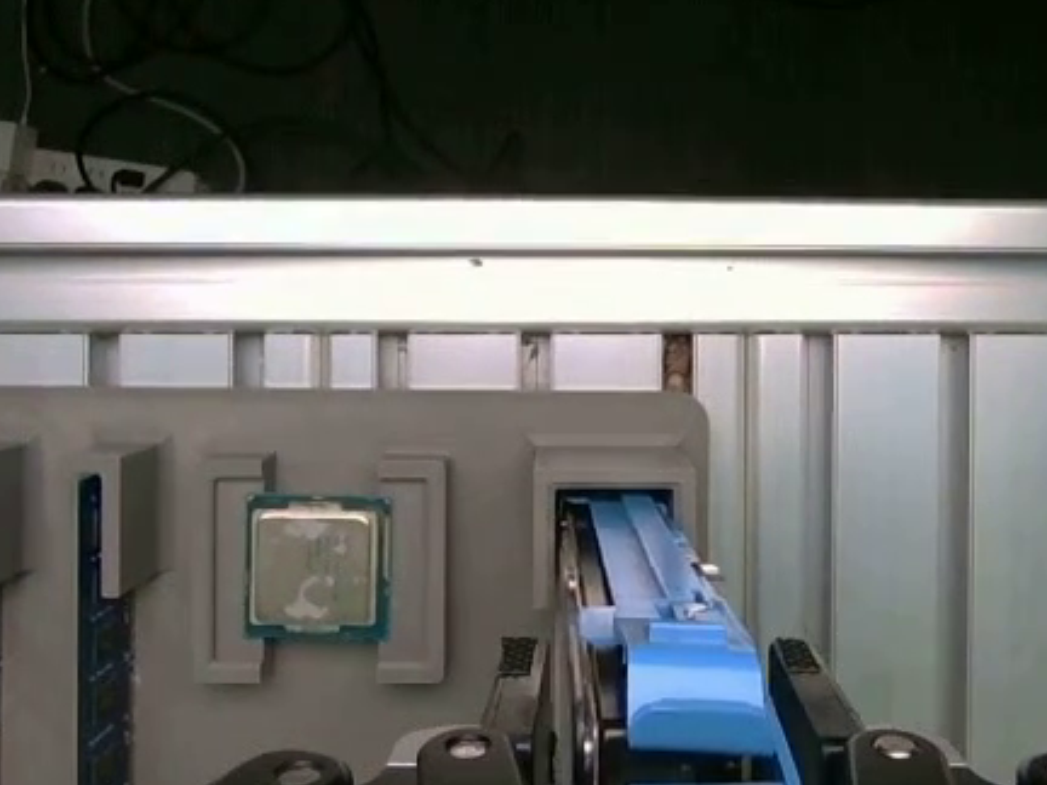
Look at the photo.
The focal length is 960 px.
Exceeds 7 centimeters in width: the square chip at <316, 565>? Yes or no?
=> No
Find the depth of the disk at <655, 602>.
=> Approximately 15 centimeters
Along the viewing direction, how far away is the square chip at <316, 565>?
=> Approximately 24 centimeters
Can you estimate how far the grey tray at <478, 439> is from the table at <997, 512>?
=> Approximately 15 centimeters
